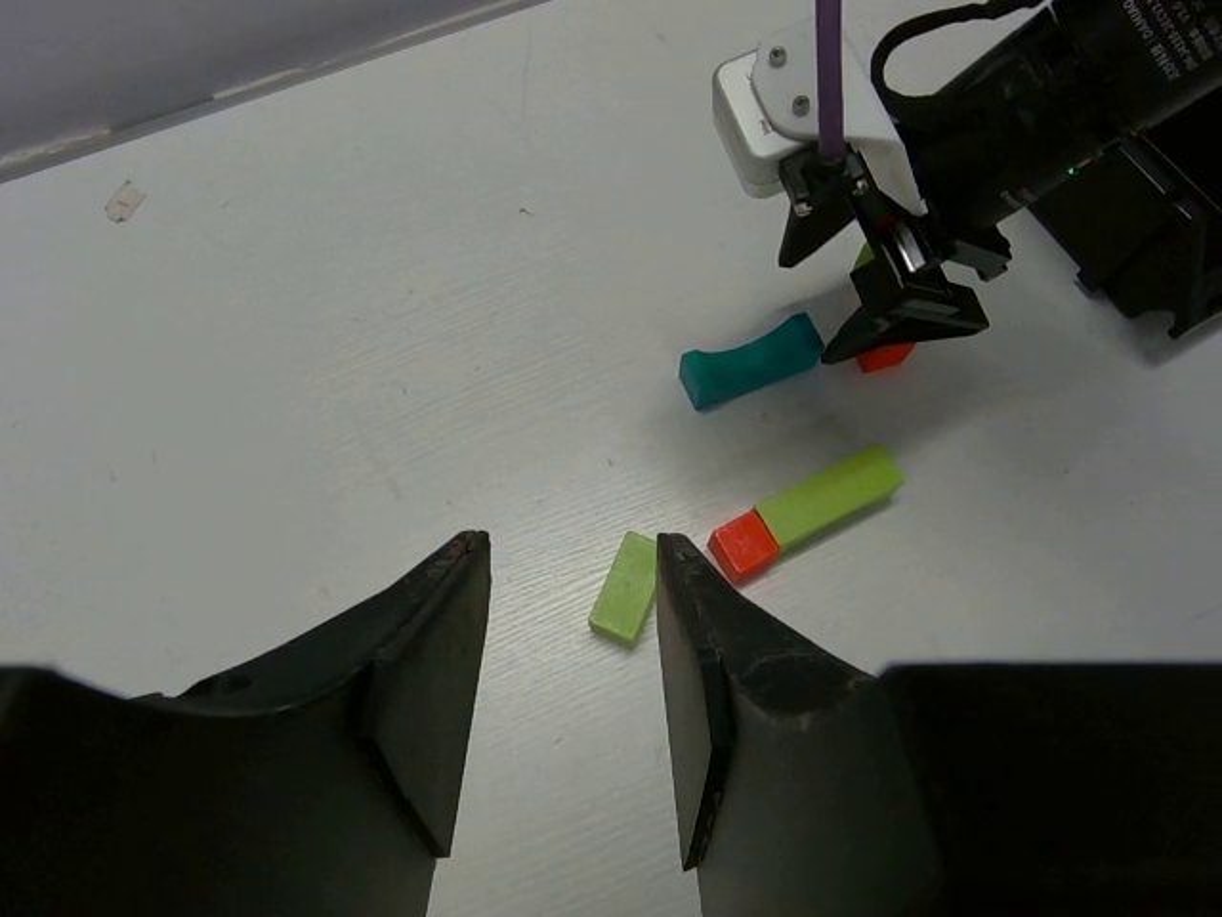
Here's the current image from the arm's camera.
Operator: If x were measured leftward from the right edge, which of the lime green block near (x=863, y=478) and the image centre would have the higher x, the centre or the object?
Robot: the centre
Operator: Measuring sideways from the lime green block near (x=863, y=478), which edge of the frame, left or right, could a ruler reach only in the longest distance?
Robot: left
